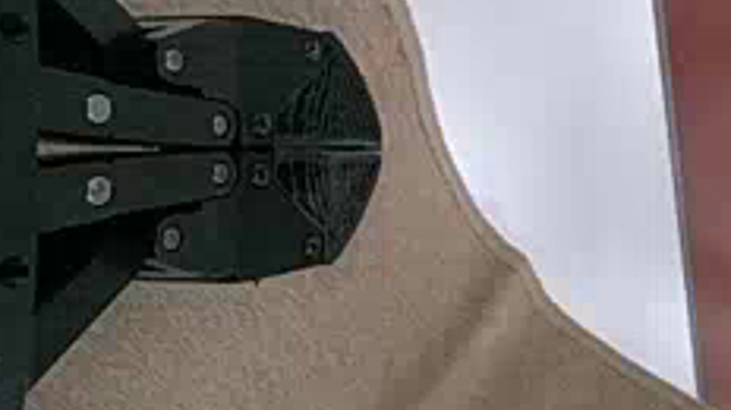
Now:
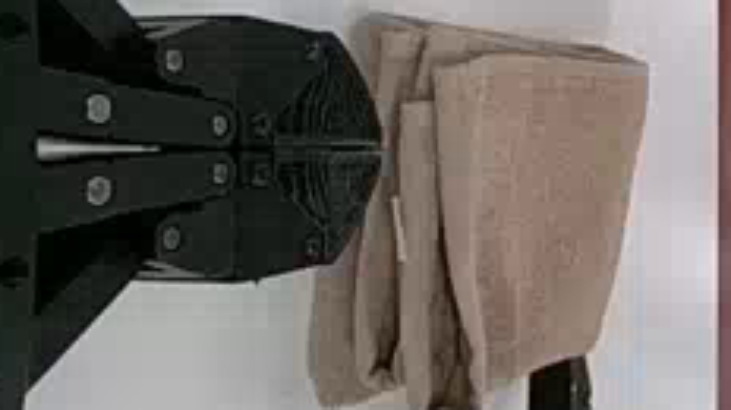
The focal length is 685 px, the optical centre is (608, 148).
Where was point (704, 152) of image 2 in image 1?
[662, 246]
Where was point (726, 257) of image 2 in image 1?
[725, 330]
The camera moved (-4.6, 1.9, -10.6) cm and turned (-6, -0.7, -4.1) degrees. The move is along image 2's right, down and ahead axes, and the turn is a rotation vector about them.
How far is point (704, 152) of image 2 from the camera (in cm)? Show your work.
Match in image 1: (662, 246)
Lens distortion: small
Corrected for the turn = (662, 246) rotated by (6, 0.7, 4.1) degrees = (665, 178)
Disparity in x = 665 - 704 = -39 px
Pixels from centre = 665 - 608 = 57 px
Depth = (focal length * move right - pixels from centre * move ahead) / disparity = (685 * (-4.6) - 57 * (-10.6)) / (-39) = (-3151 - (-604.2)) / (-39) = -2546.8 / (-39) = 65.3 cm
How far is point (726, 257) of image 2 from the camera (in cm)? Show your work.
Match in image 1: (725, 330)
Lens distortion: small
Corrected for the turn = (725, 330) rotated by (6, 0.7, 4.1) degrees = (720, 263)
Disparity in x = 720 - 726 = -6 px, too small to triangulate
Estimated depth ~ 348.4 cm
